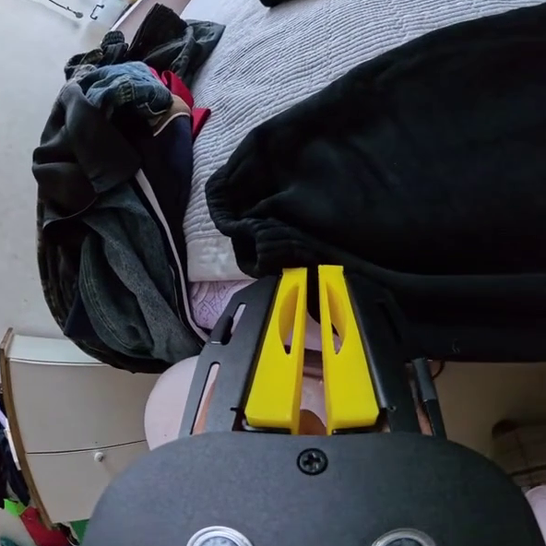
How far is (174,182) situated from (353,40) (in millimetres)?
235

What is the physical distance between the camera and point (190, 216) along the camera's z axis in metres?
0.27

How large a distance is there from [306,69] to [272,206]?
15.0 cm

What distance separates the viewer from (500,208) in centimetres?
9.0

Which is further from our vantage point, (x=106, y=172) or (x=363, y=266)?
(x=106, y=172)

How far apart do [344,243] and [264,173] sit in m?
0.09

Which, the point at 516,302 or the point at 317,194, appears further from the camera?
the point at 317,194

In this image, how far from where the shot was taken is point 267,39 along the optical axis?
264 millimetres

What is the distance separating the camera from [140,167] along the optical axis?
24.2 cm

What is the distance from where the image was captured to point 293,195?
0.17m

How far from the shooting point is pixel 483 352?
9.7cm

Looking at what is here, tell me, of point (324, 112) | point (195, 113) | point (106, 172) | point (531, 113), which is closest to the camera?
point (531, 113)

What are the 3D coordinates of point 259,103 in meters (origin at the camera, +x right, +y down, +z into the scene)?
(-0.019, -0.166, 0.225)

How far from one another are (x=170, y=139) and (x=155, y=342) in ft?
0.75

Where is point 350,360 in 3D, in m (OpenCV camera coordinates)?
(0.024, 0.028, 0.076)

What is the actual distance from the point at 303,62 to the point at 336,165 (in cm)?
14.7

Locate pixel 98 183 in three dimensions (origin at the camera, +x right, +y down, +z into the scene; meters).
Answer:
(-0.168, -0.080, 0.208)

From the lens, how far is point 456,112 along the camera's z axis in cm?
10.4

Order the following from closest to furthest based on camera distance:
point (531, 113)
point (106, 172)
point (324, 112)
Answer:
point (531, 113) < point (324, 112) < point (106, 172)

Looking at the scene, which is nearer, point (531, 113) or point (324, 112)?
point (531, 113)

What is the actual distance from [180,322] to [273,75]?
277 millimetres

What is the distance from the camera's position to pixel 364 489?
4.0cm

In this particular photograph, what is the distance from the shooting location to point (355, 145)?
0.14 m
